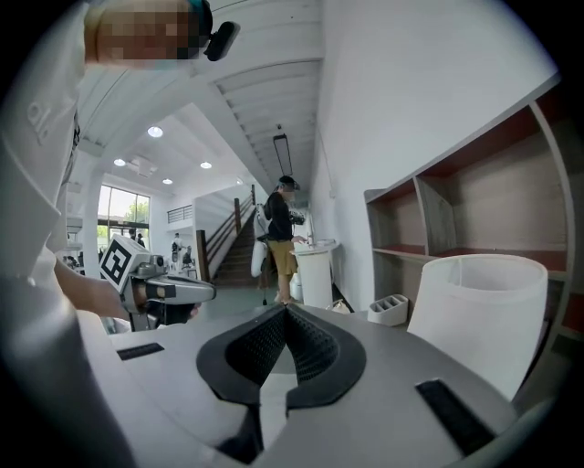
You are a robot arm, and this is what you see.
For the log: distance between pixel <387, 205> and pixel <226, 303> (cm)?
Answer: Approx. 237.7 cm.
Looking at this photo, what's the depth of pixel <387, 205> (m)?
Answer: Approx. 0.562 m.
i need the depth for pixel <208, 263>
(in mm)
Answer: Approx. 2959 mm.
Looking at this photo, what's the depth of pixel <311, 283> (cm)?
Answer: Approx. 122.8 cm.
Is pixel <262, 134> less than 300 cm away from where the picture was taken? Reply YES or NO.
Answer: YES.
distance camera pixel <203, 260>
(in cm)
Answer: Approx. 278.6 cm.
